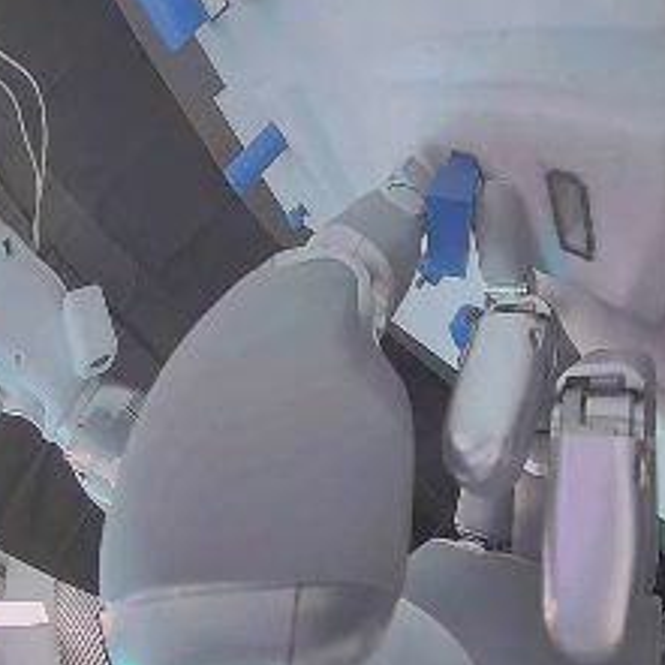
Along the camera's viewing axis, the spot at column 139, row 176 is 997 mm out.
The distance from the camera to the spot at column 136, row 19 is 484 mm.
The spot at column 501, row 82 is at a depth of 90 mm.
